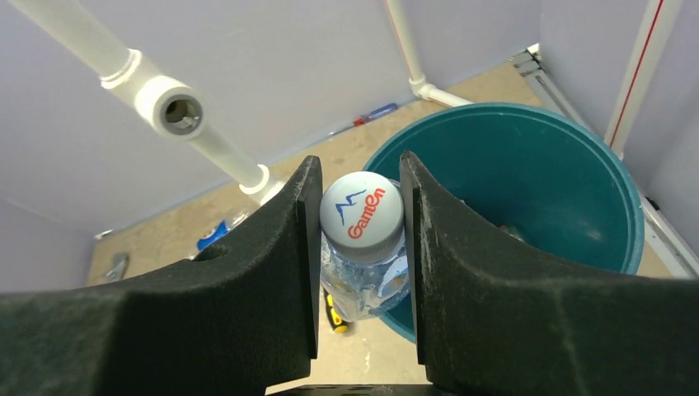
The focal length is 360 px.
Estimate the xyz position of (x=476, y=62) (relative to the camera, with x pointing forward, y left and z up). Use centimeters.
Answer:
(64.2, -21.7, 25.3)

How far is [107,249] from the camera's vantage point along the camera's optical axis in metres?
0.707

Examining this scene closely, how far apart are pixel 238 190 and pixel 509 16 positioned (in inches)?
22.06

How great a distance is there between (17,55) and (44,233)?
1.075ft

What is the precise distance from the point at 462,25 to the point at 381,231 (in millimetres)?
594

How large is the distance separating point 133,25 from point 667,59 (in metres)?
0.644

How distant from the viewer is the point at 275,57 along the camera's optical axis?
0.572 metres

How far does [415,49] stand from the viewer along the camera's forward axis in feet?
1.955

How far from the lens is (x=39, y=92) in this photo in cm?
52.3

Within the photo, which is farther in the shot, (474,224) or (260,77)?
(260,77)

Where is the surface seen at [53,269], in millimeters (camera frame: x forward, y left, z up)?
(680, 582, -128)

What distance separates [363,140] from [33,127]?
1.724ft

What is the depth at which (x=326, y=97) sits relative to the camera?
0.625 meters

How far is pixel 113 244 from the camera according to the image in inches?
27.78

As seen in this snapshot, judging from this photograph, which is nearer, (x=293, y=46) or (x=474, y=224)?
(x=474, y=224)

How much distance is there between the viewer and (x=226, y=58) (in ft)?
1.829

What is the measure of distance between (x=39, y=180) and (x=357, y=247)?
0.711 metres

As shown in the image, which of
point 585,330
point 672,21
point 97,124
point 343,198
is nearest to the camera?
point 585,330

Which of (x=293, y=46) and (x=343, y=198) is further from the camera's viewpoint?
(x=293, y=46)

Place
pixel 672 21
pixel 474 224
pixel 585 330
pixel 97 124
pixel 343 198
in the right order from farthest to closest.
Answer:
pixel 97 124 > pixel 672 21 > pixel 343 198 > pixel 474 224 > pixel 585 330

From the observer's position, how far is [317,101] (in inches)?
24.60

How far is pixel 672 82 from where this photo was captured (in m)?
0.339

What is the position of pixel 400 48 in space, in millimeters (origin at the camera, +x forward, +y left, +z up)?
(597, -74, 259)
